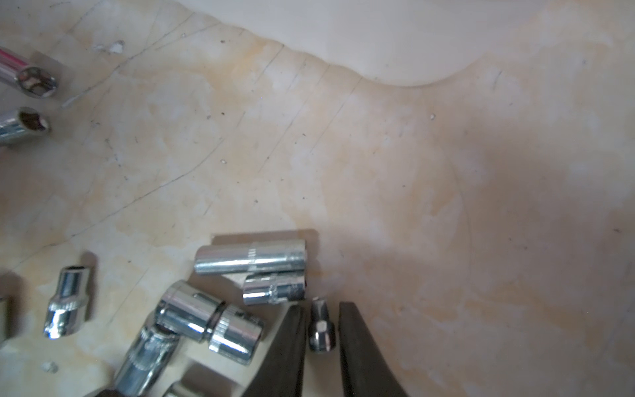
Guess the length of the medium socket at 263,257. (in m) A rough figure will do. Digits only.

0.05

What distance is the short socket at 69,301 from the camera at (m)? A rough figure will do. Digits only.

0.10

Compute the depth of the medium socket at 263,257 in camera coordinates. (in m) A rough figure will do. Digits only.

0.09

